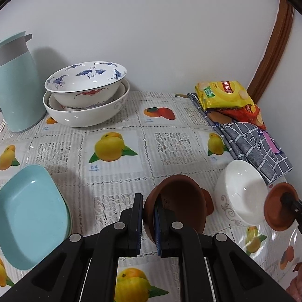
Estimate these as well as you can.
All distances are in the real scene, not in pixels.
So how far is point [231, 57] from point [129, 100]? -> about 42.6 cm
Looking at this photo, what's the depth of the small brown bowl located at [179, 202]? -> about 13.5 cm
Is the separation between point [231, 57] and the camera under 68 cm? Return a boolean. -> true
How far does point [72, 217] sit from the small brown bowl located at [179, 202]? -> about 15.5 cm
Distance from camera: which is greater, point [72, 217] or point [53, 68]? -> point [53, 68]
